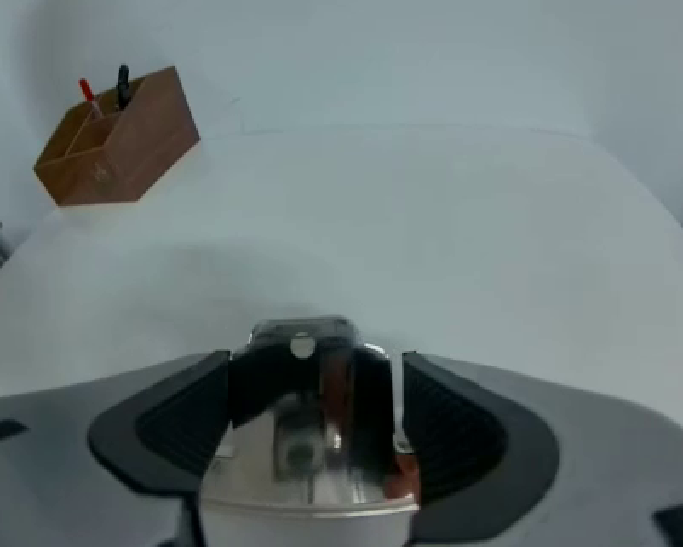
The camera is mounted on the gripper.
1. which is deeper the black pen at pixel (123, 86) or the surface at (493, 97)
The surface at (493, 97)
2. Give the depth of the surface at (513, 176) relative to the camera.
24.7 centimetres
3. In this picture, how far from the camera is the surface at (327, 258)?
20.5 centimetres
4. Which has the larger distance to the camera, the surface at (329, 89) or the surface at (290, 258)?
The surface at (329, 89)
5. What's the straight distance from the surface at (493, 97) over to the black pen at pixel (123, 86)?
44.3 centimetres
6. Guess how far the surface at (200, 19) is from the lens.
19.1 centimetres
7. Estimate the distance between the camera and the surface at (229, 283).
19.3 centimetres
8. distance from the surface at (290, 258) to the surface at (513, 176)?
25.3 centimetres
